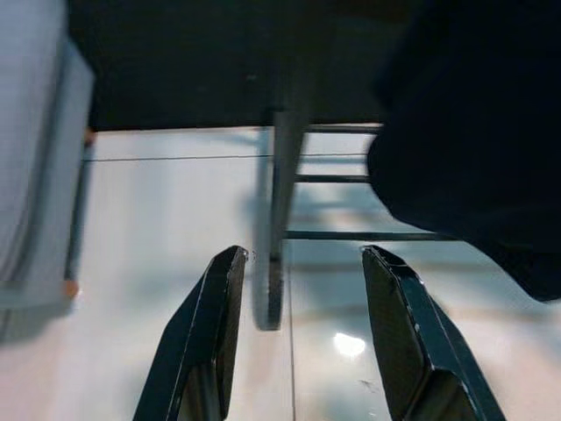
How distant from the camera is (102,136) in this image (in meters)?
0.844

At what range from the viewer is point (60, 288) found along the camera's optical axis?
1.915 ft

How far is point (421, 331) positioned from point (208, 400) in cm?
4.5

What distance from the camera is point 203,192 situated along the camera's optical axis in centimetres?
78.2

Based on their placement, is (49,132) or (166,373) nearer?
(166,373)

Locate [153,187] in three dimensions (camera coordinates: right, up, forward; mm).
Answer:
(-284, 49, 784)

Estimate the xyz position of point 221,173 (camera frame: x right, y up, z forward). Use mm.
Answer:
(-139, 81, 802)

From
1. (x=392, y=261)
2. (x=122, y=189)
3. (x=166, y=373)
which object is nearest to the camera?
(x=166, y=373)

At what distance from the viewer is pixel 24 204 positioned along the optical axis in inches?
18.42

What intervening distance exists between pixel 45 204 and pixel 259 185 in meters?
0.402

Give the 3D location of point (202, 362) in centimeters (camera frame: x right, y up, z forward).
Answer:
(-1.5, -2.9, 6.7)

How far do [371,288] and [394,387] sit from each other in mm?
29

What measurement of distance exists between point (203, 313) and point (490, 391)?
57 millimetres

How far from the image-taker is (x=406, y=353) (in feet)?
0.253

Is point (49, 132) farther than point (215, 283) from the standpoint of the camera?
Yes

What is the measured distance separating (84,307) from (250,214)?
1.202 ft

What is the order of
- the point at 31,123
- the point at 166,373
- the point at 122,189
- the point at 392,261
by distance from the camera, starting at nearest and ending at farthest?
the point at 166,373 → the point at 392,261 → the point at 31,123 → the point at 122,189

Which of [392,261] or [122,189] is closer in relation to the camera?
[392,261]

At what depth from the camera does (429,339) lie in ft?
0.234

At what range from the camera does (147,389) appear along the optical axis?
6.4 cm

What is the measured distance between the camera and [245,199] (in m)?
0.778

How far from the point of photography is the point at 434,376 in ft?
0.222
